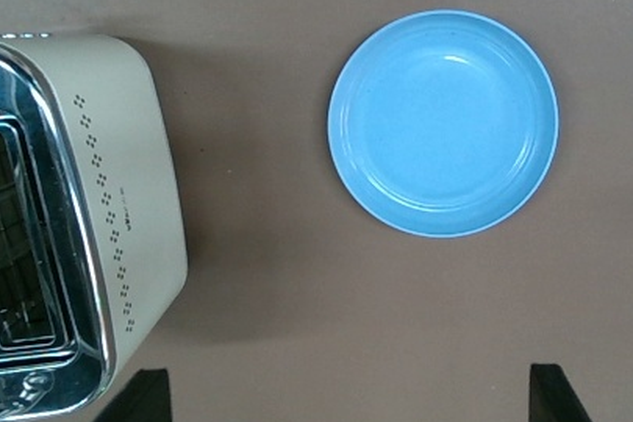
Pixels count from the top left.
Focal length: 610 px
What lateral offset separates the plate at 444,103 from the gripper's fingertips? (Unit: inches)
right 2.2
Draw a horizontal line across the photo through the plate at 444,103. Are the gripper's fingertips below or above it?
below
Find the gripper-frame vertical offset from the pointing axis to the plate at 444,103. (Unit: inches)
up 2.8
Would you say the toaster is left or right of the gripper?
left
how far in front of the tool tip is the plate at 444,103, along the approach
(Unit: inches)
14.8
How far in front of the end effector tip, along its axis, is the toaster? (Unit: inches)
7.7
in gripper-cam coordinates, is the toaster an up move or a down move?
up
